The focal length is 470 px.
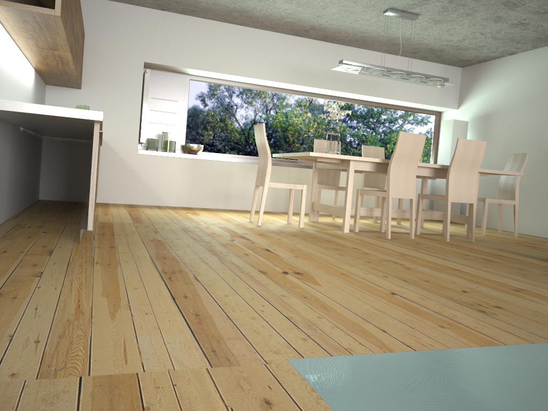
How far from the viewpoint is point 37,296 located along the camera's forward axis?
1.76 meters

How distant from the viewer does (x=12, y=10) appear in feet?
9.07

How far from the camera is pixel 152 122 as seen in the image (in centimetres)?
633

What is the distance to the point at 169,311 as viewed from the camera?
170 centimetres

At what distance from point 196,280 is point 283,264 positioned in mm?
712

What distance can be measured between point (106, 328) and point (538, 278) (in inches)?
106

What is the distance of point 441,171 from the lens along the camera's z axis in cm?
500

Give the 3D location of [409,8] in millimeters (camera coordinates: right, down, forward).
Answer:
(1489, -2002, 5206)

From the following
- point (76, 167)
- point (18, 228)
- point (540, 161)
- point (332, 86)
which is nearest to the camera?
point (18, 228)

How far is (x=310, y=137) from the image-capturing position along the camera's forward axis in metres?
7.21

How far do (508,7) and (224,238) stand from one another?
12.7 feet

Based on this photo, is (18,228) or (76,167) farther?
(76,167)

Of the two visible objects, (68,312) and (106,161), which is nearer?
(68,312)

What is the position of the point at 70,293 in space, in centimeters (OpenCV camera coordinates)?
(-79, 40, 183)

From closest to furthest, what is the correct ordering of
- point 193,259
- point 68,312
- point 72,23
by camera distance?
point 68,312, point 193,259, point 72,23

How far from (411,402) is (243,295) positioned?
38.6 inches

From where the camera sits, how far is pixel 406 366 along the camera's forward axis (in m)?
1.37

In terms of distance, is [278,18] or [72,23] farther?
[278,18]

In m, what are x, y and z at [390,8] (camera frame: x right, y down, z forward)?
(1.29, -2.02, 5.25)

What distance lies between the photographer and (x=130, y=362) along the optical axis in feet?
4.09

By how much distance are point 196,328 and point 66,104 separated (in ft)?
16.0

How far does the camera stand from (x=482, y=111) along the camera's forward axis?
7083mm

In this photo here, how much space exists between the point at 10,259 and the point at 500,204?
5538 mm
